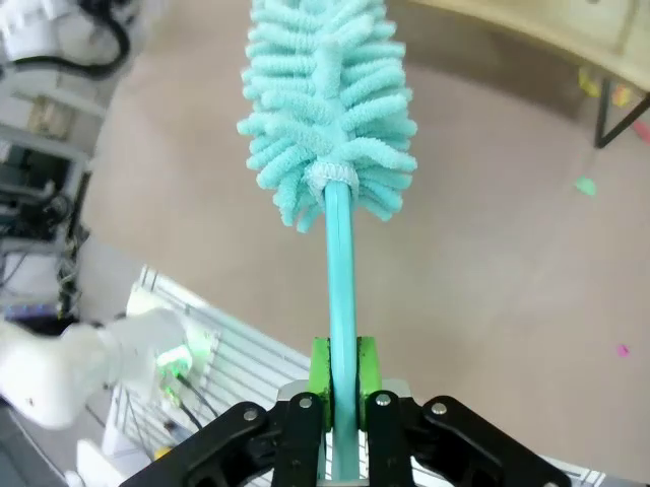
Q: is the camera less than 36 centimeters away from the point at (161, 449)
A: no
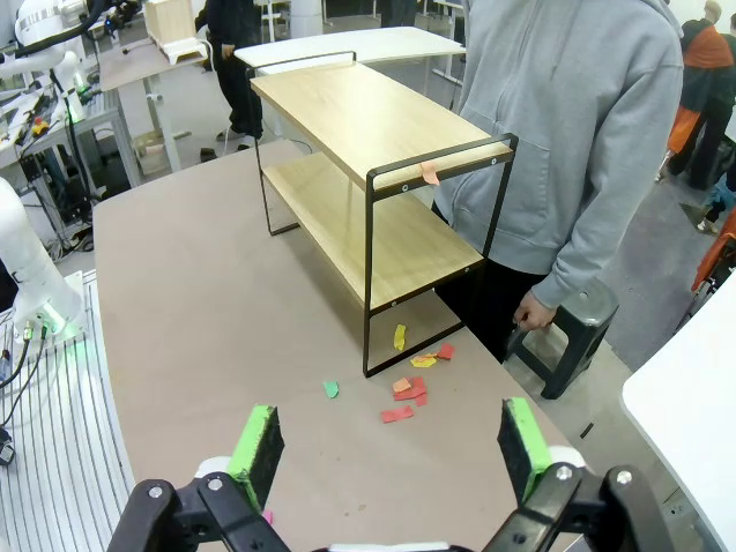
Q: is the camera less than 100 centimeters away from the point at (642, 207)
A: no
